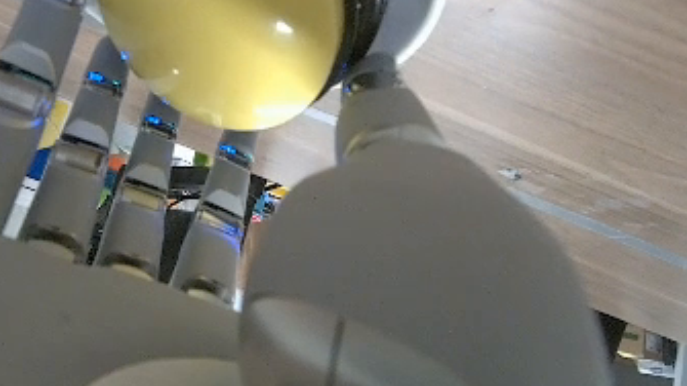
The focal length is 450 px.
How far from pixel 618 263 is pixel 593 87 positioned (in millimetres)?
343

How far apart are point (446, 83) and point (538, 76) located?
0.04 metres

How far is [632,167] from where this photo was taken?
35.1cm

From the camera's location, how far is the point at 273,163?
0.55m

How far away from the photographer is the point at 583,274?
25.27 inches

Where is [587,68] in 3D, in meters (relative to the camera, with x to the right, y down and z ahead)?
(0.111, -0.057, 0.260)

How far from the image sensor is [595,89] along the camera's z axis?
10.79 inches

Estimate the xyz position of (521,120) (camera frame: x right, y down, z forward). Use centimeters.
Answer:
(10.2, -4.2, 32.0)

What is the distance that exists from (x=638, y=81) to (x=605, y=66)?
0.02m

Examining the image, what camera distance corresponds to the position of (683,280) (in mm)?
559

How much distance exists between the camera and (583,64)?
25.7cm

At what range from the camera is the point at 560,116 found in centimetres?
30.6

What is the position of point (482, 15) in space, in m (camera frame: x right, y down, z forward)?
(0.060, -0.077, 0.234)

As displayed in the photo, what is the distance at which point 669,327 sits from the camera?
78.6cm

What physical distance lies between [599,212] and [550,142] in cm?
12.5

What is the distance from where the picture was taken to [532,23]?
234 mm
